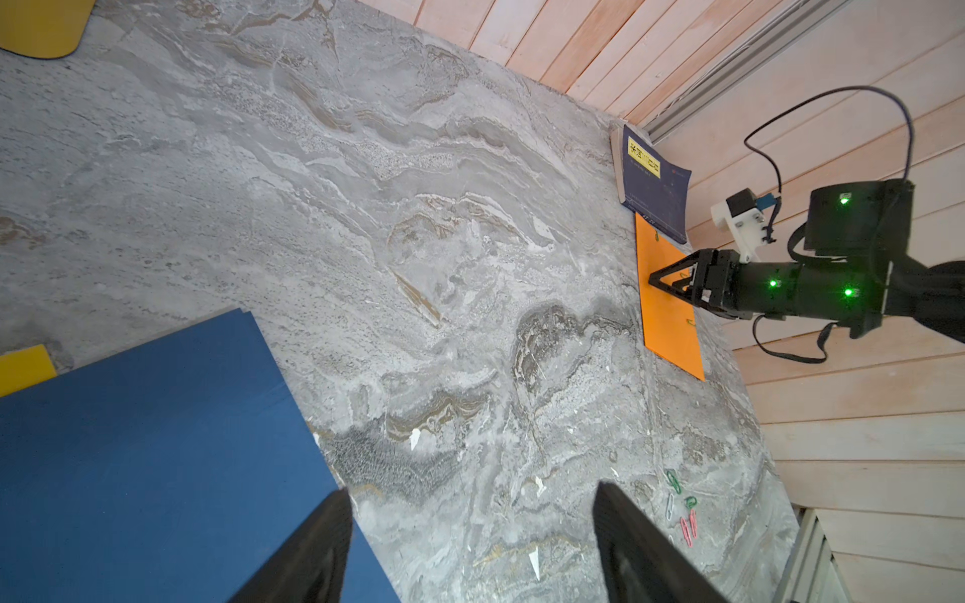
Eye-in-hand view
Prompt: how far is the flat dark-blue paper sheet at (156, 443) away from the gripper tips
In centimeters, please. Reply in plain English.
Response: From the end effector fingertips to the flat dark-blue paper sheet at (156, 443) it is 16.1 centimeters.

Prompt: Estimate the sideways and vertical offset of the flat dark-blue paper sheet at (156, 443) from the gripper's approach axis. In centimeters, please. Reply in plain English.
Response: The alignment correction needed for the flat dark-blue paper sheet at (156, 443) in the end effector's frame is 14.8 centimeters to the left and 3.6 centimeters down.

